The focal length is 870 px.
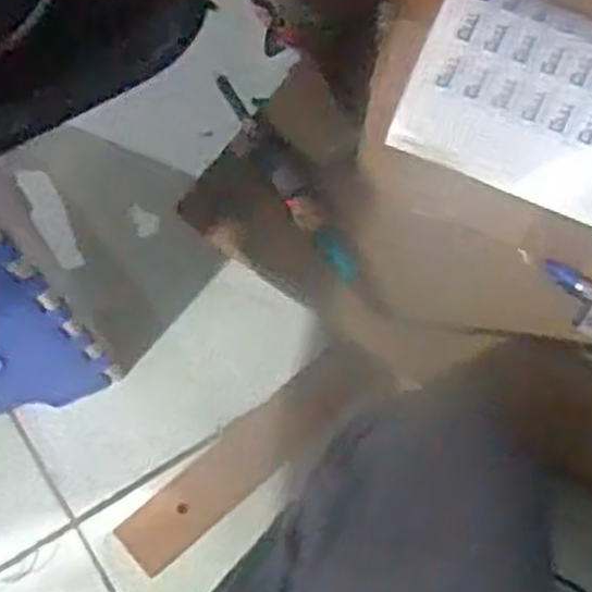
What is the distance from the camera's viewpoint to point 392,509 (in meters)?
0.428

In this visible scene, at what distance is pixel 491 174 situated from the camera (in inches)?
16.90

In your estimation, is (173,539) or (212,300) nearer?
(173,539)

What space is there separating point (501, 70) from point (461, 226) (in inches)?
6.68

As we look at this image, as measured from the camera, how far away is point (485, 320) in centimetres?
59.1

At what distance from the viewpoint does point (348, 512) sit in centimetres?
42.7

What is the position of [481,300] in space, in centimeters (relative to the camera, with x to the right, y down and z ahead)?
(12.7, 0.3, 59.2)

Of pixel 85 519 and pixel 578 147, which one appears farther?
pixel 85 519

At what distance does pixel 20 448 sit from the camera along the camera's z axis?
0.626 metres

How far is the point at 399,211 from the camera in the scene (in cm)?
59.3

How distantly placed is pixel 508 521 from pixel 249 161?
0.303 meters

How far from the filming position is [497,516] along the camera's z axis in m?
0.428

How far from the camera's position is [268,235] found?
23.43 inches

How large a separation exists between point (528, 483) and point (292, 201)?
0.254 meters

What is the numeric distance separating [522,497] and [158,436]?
0.963 feet

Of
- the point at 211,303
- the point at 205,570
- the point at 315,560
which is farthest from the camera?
the point at 211,303

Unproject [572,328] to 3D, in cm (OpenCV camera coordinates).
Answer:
(18.6, 2.2, 58.1)

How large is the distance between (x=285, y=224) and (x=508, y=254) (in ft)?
0.500

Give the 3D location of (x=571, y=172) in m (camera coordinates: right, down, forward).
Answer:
(0.135, -0.060, 0.426)

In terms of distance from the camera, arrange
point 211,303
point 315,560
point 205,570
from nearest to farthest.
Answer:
point 315,560 → point 205,570 → point 211,303

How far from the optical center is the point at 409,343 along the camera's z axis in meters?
0.597

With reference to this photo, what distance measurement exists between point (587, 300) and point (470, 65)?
8.56 inches

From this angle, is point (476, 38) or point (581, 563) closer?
point (476, 38)
